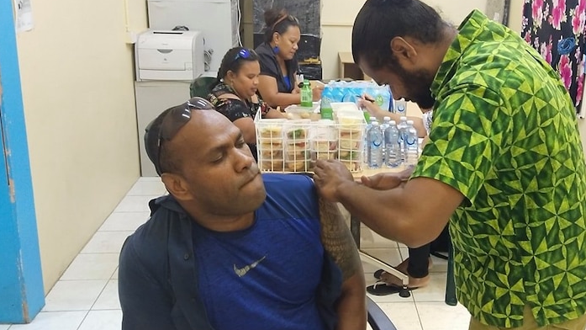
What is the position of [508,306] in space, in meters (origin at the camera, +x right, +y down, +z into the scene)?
(0.47, 0.31, 1.29)

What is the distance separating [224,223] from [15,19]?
1.66m

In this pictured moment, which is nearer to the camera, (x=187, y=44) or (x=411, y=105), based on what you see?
(x=411, y=105)

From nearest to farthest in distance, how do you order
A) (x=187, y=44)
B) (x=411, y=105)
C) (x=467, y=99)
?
(x=467, y=99), (x=411, y=105), (x=187, y=44)

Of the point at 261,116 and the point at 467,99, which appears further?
the point at 261,116

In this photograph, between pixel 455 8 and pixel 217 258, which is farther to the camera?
pixel 455 8

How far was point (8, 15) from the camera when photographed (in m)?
2.35

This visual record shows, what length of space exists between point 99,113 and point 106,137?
0.20 m

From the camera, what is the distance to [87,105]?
3436 mm

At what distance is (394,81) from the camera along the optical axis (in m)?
1.33

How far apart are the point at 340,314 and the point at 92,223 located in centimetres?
242

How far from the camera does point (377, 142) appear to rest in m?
2.54

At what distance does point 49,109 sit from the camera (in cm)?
288

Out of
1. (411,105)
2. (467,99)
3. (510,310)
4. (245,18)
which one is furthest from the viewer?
(245,18)

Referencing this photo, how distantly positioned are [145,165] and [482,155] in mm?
3768

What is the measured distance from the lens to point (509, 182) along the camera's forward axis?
1.18m

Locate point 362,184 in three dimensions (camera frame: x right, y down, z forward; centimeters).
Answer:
(16, 5, 139)

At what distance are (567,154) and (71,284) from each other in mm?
2512

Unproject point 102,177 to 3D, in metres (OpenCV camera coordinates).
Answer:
(-1.20, 0.08, 3.70)

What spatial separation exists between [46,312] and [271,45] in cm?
192

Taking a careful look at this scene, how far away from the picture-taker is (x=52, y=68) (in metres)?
2.91

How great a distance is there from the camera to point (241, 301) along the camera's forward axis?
4.45 feet

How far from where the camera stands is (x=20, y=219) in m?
2.49
